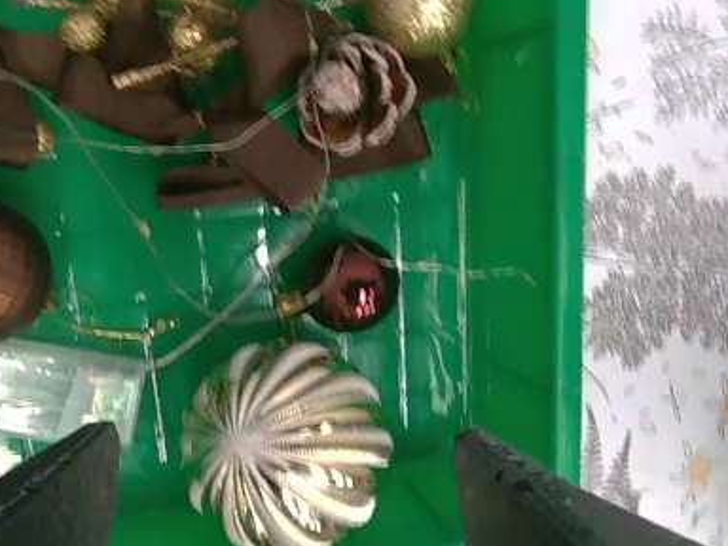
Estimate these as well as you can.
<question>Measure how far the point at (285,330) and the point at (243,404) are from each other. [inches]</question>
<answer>About 2.5 in.</answer>
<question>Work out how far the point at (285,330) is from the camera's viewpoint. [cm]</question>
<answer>About 29.1 cm.</answer>
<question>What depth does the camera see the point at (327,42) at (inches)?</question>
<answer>About 9.9 in.</answer>
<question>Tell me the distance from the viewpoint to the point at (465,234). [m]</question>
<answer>About 0.311 m.</answer>
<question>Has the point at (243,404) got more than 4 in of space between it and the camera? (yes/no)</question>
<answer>Yes.</answer>
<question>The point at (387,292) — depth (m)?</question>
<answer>About 0.275 m.</answer>
